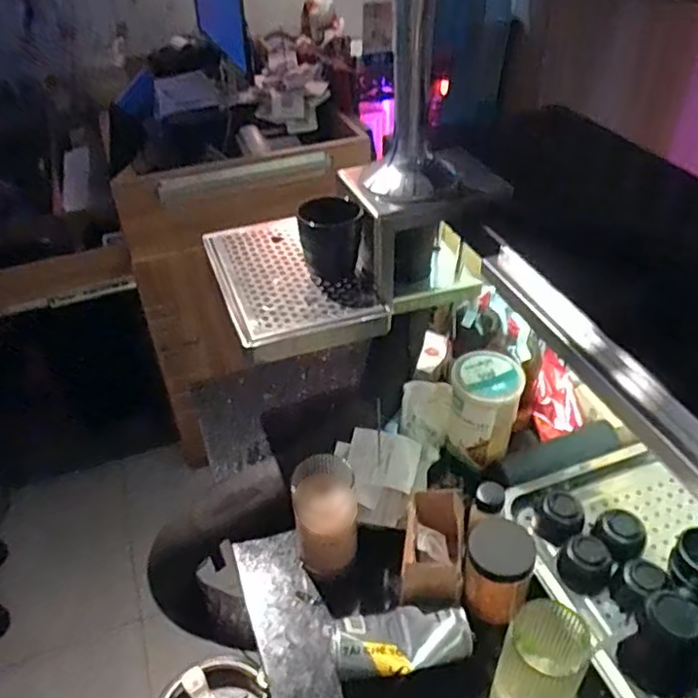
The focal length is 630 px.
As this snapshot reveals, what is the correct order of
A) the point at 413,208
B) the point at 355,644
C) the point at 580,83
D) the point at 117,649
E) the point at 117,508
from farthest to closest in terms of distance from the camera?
the point at 580,83, the point at 117,508, the point at 117,649, the point at 413,208, the point at 355,644

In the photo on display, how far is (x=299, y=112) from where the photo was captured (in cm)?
145.1

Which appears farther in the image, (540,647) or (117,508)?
(117,508)

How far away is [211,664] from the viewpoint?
1.072 metres

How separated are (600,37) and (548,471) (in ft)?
7.371

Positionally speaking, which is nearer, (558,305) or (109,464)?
(558,305)

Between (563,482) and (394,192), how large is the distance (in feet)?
1.349

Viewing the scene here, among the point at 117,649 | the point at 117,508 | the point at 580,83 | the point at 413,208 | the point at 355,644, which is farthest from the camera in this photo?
the point at 580,83

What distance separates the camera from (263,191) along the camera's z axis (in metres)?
1.154

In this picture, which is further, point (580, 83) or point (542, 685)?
point (580, 83)

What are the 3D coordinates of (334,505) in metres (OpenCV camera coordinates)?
(-0.015, 0.165, 0.662)

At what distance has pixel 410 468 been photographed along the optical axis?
0.760 metres

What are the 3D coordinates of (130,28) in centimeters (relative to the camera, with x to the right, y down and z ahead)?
(-61.6, -90.4, 177.1)

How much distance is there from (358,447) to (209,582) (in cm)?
27.4

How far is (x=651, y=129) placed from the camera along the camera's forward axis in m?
2.312

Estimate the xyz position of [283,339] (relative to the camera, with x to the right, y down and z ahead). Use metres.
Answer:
(-0.068, -0.010, 0.651)

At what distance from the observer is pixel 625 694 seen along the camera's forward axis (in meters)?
0.575

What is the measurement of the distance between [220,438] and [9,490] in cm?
92.4

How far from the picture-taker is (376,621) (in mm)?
642

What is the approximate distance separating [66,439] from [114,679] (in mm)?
625

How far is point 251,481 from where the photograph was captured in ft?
2.520

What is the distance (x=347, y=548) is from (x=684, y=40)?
2.227 metres

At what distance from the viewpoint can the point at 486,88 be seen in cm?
252.2
